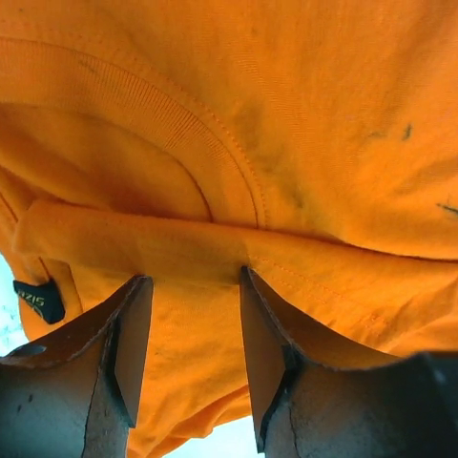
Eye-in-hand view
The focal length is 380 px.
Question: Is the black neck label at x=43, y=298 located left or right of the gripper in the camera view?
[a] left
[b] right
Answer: a

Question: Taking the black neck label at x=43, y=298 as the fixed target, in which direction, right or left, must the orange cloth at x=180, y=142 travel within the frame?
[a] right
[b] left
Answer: b

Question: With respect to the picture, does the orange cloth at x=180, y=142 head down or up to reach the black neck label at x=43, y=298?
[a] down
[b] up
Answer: a

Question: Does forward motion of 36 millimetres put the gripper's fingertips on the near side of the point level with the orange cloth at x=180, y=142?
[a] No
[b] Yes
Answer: a

